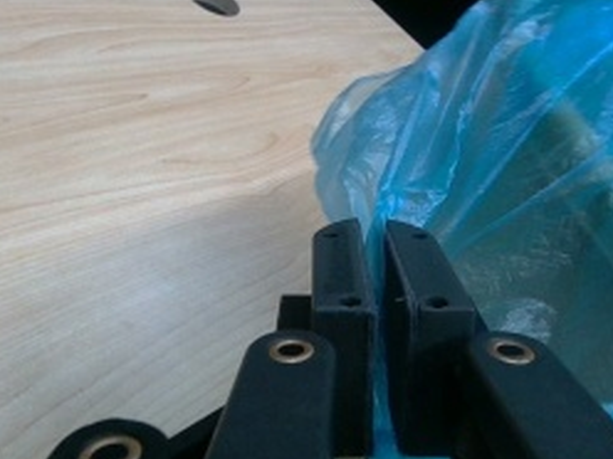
Q1. Note to self: check how much farther the point at (216, 233) is from the camera than the point at (394, 354). Measure in centimetres. Answer in a sentence.
A1. I'd say 22.9cm.

Q2. What's the depth to the point at (433, 124) (centimetres)? Tell me briefly.
A2. 16.8cm or so.

Q3. Determine whether the point at (480, 210) is located at a distance greater than 6.8cm from the camera.
A3. yes

Q4. Say the depth of the point at (8, 391). Measure in centimetres. Answer in a sentence.
A4. It's 21.4cm away.

Q5. From where this photo was taken, how far away is the point at (102, 228) (centimetres)? Tell me briefly.
A5. Estimated at 28.3cm.

Q6. If I'm looking through this camera, how far away is the point at (263, 252) (centimetres)? Answer in a sentence.
A6. I'd say 32.0cm.

